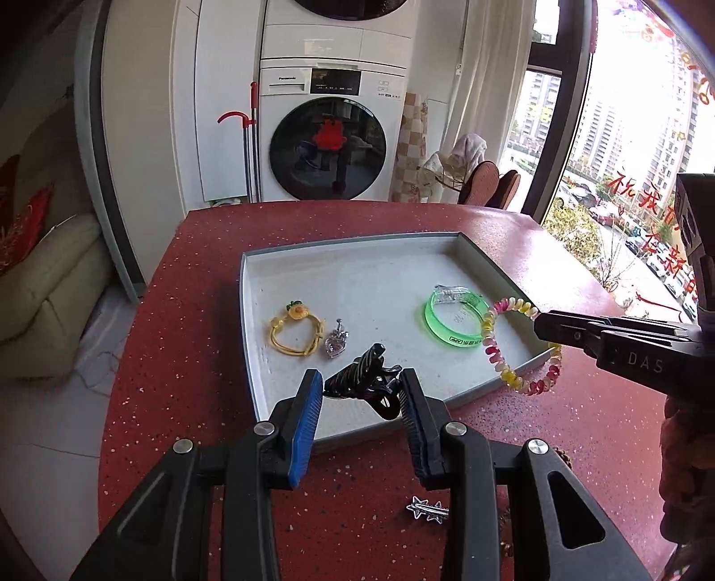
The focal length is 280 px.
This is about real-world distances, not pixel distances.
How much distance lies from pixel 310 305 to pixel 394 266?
4.91 inches

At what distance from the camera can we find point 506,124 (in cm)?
84.1

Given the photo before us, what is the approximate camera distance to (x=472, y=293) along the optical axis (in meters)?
0.30

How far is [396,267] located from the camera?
341 mm

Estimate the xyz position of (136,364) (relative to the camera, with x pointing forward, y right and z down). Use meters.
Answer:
(0.201, -0.222, 0.058)

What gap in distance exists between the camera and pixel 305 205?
454 mm

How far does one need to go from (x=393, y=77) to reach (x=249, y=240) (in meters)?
1.02

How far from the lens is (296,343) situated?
0.797 ft

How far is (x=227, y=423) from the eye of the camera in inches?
7.27

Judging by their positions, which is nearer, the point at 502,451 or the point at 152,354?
the point at 502,451

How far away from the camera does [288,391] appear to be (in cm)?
20.9

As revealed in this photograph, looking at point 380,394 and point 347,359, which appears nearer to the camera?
point 380,394

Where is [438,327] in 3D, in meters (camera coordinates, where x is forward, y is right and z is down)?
(0.261, 0.076, 0.022)

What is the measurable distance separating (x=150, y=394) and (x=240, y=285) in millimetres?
137

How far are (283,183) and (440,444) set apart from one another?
4.016ft

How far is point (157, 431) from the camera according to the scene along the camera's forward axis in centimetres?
16.4

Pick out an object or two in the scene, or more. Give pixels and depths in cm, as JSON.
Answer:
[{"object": "silver star barrette", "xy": [426, 510], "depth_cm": 14.7}]

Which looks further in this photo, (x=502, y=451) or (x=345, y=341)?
(x=345, y=341)
